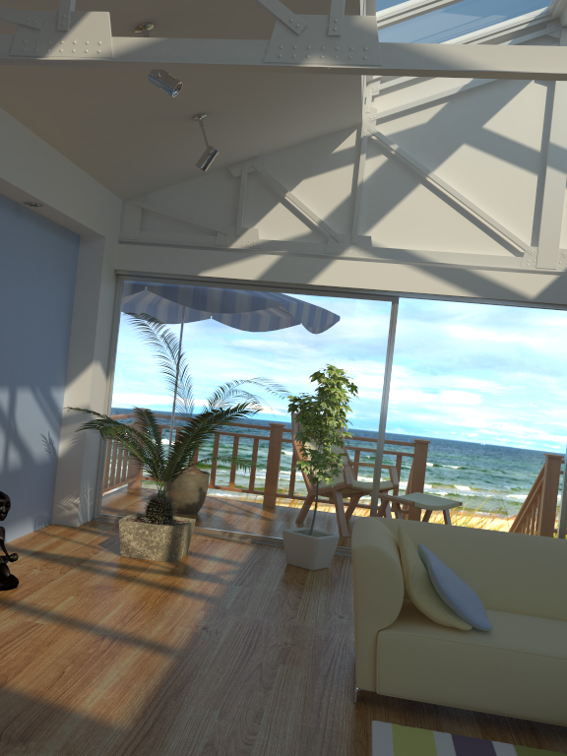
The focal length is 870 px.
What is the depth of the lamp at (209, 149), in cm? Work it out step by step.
Edge pixels: (200, 113), (206, 171)
True size ≈ 37.4 cm
Size in pixels = √((206 − 200)² + (171 − 113)²) = 58 px
Distance = focal length × true size ÷ size in pixels = 870 × 37.4 ÷ 58 = 561.0 cm
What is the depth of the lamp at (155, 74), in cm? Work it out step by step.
Edge pixels: (138, 23), (173, 97)
True size ≈ 39.2 cm
Size in pixels = √((173 − 138)² + (97 − 23)²) = 82 px
Distance = focal length × true size ÷ size in pixels = 870 × 39.2 ÷ 82 = 415.9 cm
